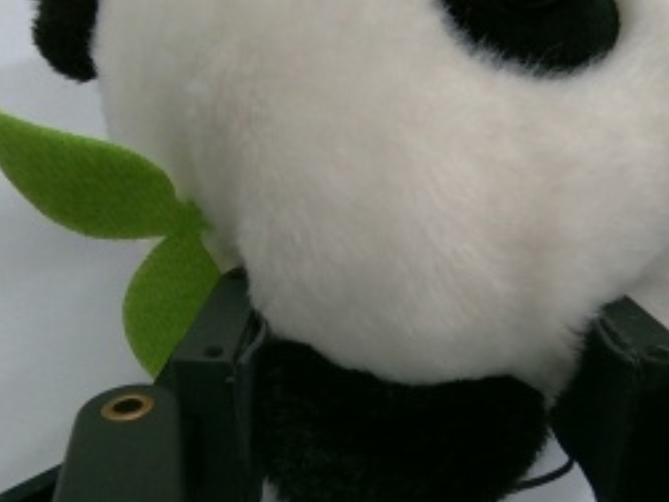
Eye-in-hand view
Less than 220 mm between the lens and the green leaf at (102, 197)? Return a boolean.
true
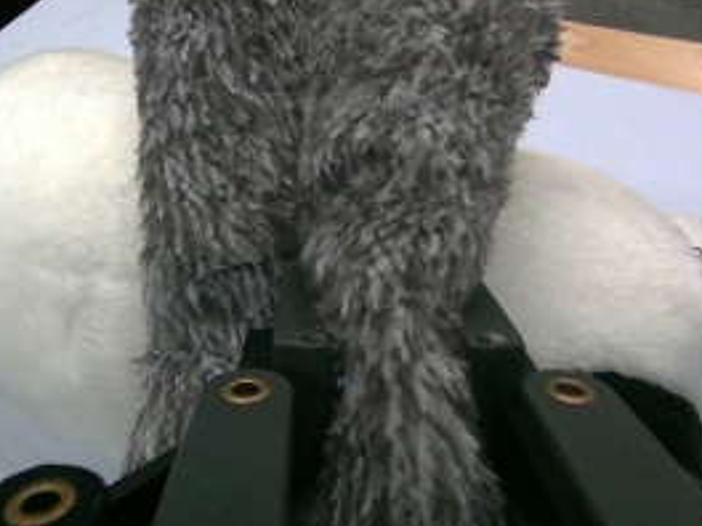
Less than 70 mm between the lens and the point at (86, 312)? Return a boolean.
false
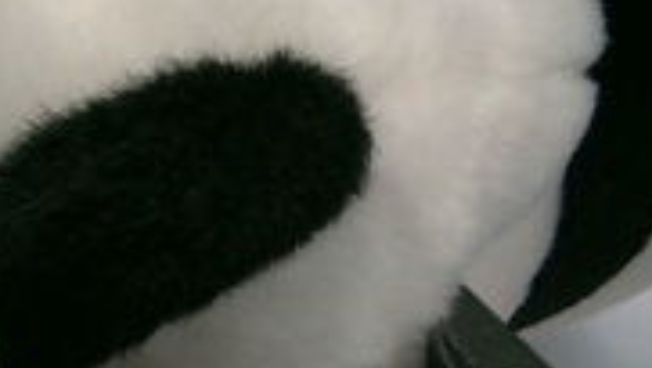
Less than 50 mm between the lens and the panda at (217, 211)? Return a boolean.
false
